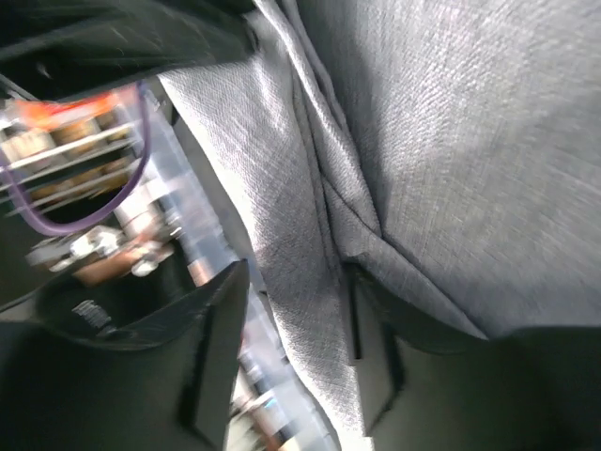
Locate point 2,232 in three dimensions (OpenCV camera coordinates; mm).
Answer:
(-1794, 44, 2178)

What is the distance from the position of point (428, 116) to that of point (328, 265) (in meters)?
0.070

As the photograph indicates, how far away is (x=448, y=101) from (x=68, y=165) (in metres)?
3.190

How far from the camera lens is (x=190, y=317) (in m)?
0.085

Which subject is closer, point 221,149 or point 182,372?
point 182,372

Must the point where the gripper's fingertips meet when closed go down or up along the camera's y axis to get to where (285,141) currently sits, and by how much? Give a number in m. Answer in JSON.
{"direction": "up", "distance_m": 0.046}

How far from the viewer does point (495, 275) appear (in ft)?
0.293

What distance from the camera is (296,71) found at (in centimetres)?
12.0

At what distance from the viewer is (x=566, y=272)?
72mm

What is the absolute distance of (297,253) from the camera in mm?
134

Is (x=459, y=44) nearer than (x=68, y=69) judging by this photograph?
Yes

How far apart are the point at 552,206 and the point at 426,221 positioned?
0.118ft

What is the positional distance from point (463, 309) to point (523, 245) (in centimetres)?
3.4

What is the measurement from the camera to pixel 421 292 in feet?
0.384

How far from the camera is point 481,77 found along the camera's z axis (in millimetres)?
70

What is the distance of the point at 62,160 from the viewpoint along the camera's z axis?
8.806 feet

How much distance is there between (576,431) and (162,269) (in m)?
1.031

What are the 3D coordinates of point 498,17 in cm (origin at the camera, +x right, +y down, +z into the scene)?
(3.4, -3.5, 6.2)

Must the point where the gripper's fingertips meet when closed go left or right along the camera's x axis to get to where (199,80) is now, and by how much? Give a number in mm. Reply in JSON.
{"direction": "left", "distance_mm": 33}

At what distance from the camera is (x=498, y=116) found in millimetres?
70

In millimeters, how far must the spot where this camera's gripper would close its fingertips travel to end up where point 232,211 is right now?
162

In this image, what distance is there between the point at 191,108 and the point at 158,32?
0.090 ft

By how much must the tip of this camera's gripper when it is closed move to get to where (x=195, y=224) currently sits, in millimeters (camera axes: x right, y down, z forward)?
(-150, -19, 381)

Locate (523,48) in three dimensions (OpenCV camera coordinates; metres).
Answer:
(0.037, -0.030, 0.061)

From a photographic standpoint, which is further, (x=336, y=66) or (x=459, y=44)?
(x=336, y=66)

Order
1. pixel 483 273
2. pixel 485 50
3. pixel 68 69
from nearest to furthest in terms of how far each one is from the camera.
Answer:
pixel 485 50
pixel 483 273
pixel 68 69

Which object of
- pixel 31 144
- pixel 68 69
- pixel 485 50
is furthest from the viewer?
pixel 31 144
